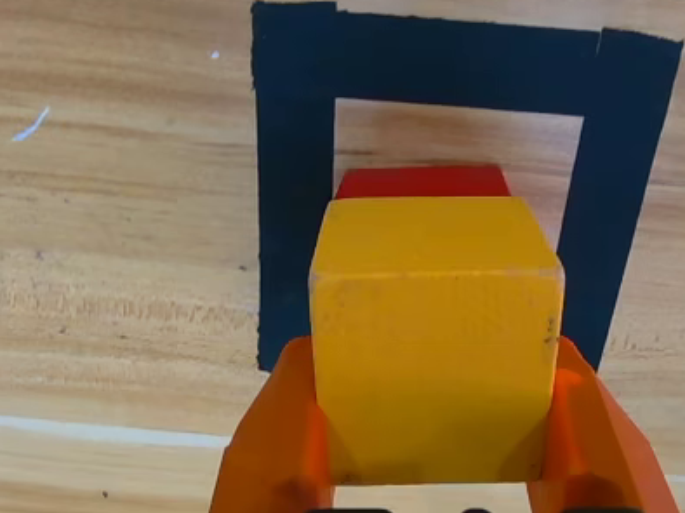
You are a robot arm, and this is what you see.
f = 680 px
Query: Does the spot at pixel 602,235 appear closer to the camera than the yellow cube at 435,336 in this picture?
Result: No
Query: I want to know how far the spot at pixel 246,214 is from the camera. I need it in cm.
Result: Its depth is about 19.0 centimetres.
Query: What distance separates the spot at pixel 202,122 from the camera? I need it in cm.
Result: Roughly 18.2 centimetres.
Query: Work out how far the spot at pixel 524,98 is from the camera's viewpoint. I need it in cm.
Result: 16.9 centimetres or so.
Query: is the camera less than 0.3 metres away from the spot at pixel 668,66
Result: Yes
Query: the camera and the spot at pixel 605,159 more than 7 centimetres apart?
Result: Yes
